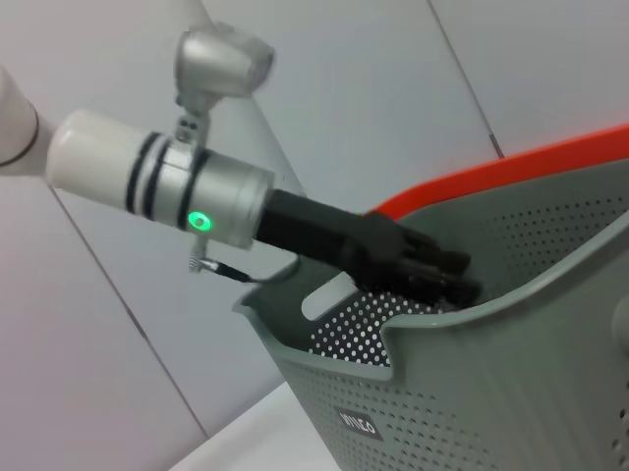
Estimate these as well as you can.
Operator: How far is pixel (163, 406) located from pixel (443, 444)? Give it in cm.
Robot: 57.7
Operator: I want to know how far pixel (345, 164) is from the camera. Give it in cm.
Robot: 76.2
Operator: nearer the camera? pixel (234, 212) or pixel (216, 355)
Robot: pixel (234, 212)
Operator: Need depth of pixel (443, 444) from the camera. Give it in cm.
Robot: 33.8
